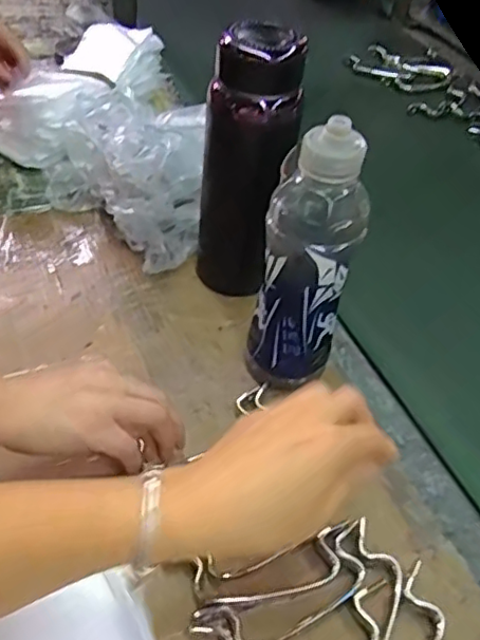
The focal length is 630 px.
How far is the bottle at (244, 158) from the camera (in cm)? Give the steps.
Opposite edges: (262, 22), (237, 296)
True span ≈ 24.1 cm
Apparent span = √((262 - 237)² + (296 - 22)²) = 275 px
Distance from the camera = focal length × true span / apparent span = 630 × 24.1 / 275 = 55.2 cm
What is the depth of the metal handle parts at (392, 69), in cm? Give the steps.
Opposite edges: (346, 57), (451, 82)
True span ≈ 17.2 cm
Apparent span = √((451 - 346)² + (82 - 57)²) = 108 px
Distance from the camera = focal length × true span / apparent span = 630 × 17.2 / 108 = 100.3 cm
